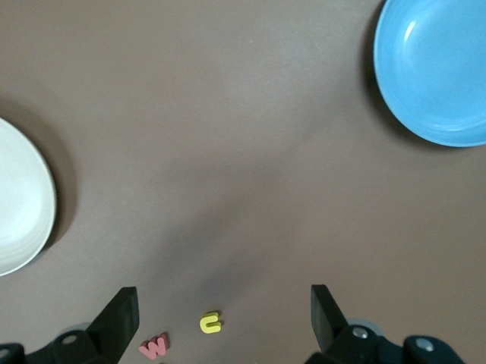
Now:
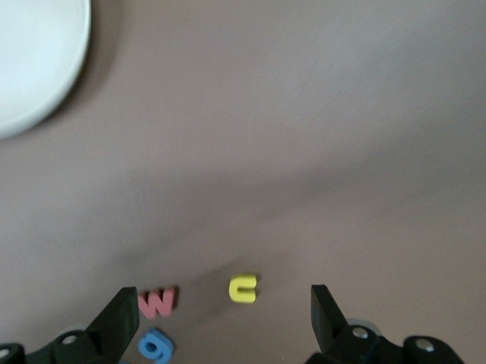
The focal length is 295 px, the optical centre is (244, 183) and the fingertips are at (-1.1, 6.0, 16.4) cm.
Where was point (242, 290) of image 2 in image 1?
[209, 324]
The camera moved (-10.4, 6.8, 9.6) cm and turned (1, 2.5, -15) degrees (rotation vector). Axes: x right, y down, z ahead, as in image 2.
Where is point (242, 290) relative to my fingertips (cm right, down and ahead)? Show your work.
Match in image 1: (209, 324)
Lens distortion: small
With the camera's turn undone = (209, 324) rotated by (-1, -2.5, 15) degrees = (159, 316)
Disparity in x = 159 - 242 = -83 px
Pixels from centre = 159 - 244 = -85 px
Depth = (focal length · move right - pixels from centre · move ahead) / disparity = (295 · (-10.4) - (-85) · 9.6) / (-83) = (-3068 - (-816)) / (-83) = -2252 / (-83) = 27.1 cm
Right of the camera ≈ -0.2 cm
Down from the camera ≈ 10.0 cm
Offset = (right, down, depth) - fingertips = (-0.2, 10.0, 27.1) - (-1.1, 6.0, 16.4) = (0.9, 4.0, 10.7) cm
Would the fingertips close on that exact spot? no
